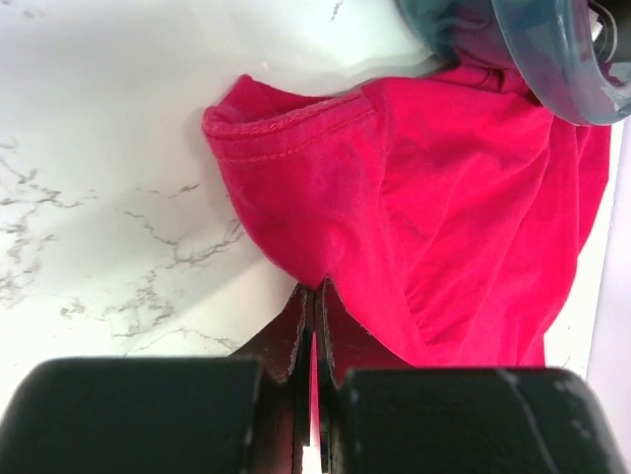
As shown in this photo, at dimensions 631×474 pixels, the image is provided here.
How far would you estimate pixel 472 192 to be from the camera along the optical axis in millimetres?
233

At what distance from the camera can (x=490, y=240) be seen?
0.25m

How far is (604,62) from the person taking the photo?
0.14 m

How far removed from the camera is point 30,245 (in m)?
0.12

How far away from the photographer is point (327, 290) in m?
0.13

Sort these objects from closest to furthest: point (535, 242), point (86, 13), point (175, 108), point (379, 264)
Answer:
point (86, 13), point (175, 108), point (379, 264), point (535, 242)

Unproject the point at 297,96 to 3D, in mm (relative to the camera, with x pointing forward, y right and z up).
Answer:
(157, -7, 56)

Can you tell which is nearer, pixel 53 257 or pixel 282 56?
pixel 53 257

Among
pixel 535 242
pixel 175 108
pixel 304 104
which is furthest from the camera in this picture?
pixel 535 242

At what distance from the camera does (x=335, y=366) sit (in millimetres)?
73

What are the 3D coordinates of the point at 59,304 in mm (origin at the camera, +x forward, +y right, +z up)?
(125, -81, -21)

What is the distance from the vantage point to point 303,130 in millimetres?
148

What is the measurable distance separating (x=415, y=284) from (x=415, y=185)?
0.06m

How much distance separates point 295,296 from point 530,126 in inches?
7.94

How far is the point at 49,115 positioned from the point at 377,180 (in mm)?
124

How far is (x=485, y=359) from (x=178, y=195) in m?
0.26

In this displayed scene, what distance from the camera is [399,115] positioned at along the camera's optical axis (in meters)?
0.18

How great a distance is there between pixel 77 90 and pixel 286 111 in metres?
0.07

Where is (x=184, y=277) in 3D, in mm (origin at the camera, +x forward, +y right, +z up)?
(150, -49, -15)

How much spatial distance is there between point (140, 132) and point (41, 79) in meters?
0.03

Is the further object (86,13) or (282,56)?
(282,56)

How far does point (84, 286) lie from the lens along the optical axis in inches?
5.06

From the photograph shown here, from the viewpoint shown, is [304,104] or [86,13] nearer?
[86,13]
